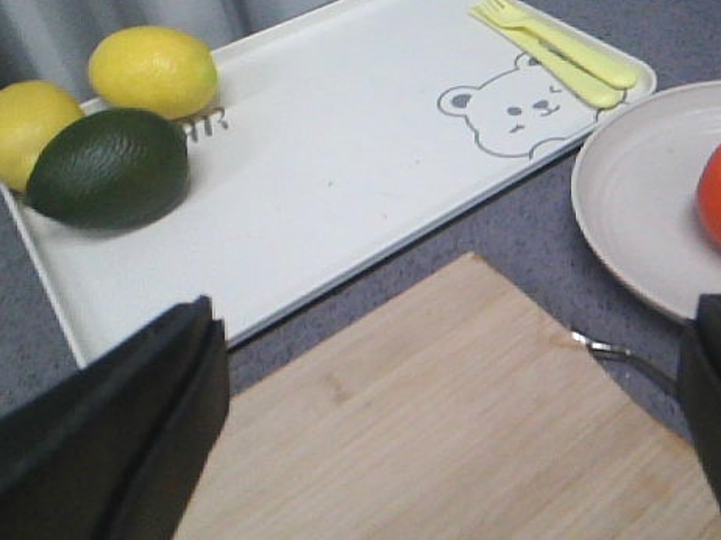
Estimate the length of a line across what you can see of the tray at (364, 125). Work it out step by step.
Physical size ≈ 34.0 cm
Edges: (50, 300), (499, 37)
Size in the image = √((499 - 50)² + (300 - 37)²) = 520 px
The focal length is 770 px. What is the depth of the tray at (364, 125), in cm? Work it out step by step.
Depth = focal length · physical size / size in the image = 770 · 34.0 / 520 = 50.3 cm
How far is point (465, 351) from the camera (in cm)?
34.3
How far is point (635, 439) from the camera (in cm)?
30.5
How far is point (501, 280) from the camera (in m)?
0.373
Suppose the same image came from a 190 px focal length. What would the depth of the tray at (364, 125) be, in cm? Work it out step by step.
Depth = focal length · physical size / size in the image = 190 · 34.0 / 520 = 12.4 cm
